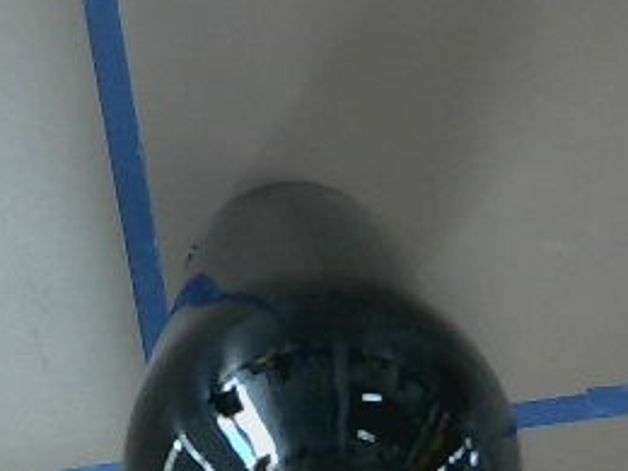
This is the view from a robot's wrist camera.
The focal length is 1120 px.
Question: I'd like the distance from the camera to the point at [544, 15]. Use cm.
Answer: 33.6 centimeters.

Question: I'd like the distance from the camera to the point at [382, 426]. Use cm.
Answer: 18.1 centimeters.

Question: I'd like the distance from the camera to the point at [288, 37]. Use cm.
Answer: 33.0 centimeters.

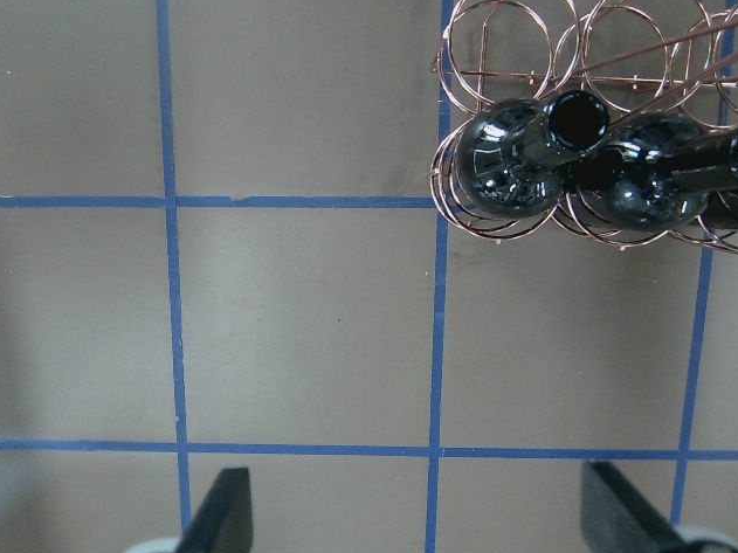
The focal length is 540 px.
Question: I'd like the distance from the camera to the point at [185, 25]. Use cm.
Answer: 46.1 centimeters.

Question: I'd like the distance from the camera to the point at [461, 375]. Use cm.
Answer: 50.6 centimeters.

Question: I'd like the distance from the camera to the point at [400, 21]. Use cm.
Answer: 45.4 centimeters.

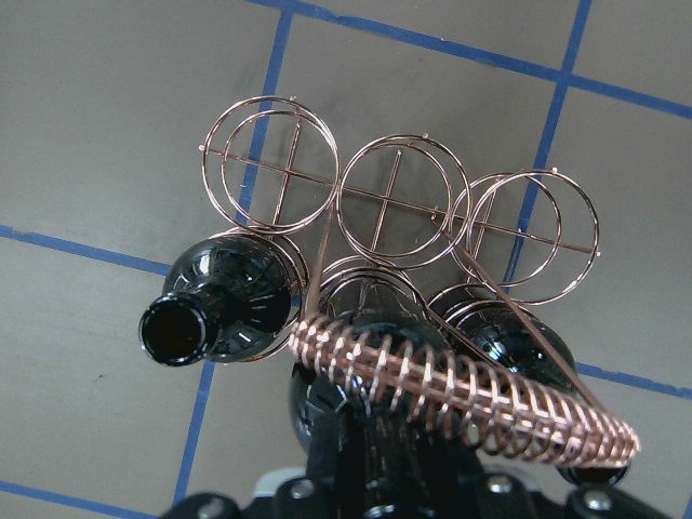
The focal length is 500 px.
Question: I'd like the distance from the camera to the point at [360, 149]. Use cm.
Answer: 42.2 centimeters.

Question: I'd like the distance from the camera to the point at [651, 465]. Use cm.
Answer: 46.8 centimeters.

Question: I'd like the distance from the camera to the point at [318, 393]. Use cm.
Answer: 17.9 centimeters.

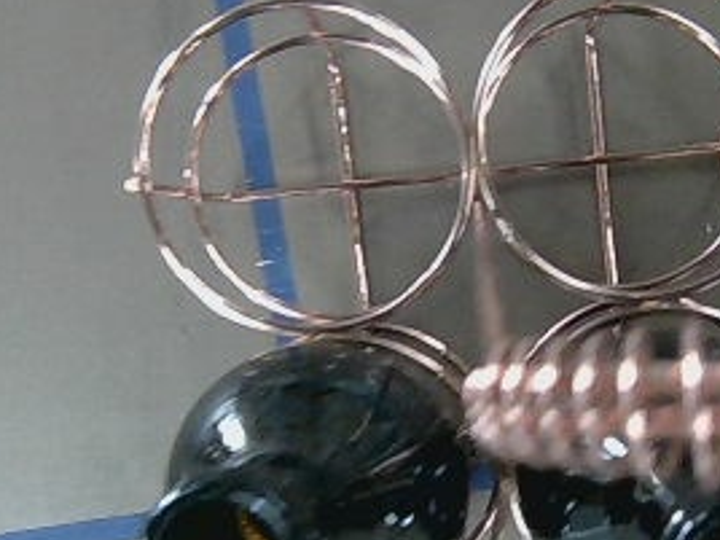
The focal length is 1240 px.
Question: I'd like the distance from the camera to the point at [664, 248]. Use cm.
Answer: 42.7 centimeters.

Question: I'd like the distance from the camera to the point at [570, 111]. Use cm.
Answer: 42.9 centimeters.

Question: I'd like the distance from the camera to the point at [304, 307]. Use cm.
Answer: 44.3 centimeters.

